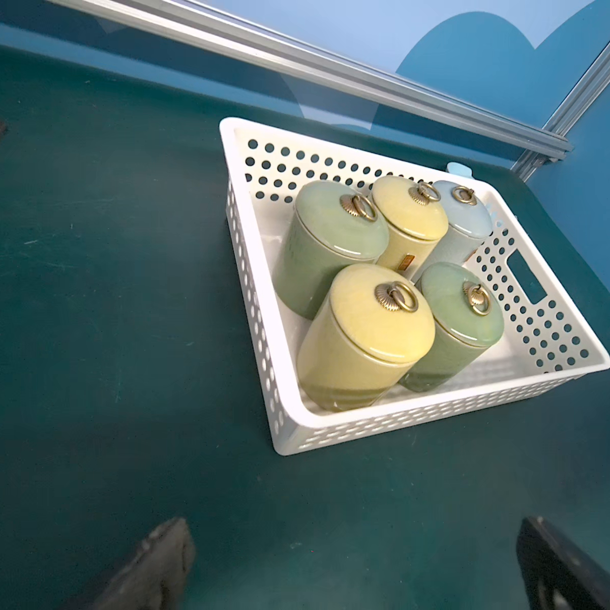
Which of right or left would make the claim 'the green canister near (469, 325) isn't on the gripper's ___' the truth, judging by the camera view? left
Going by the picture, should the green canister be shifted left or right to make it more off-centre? right
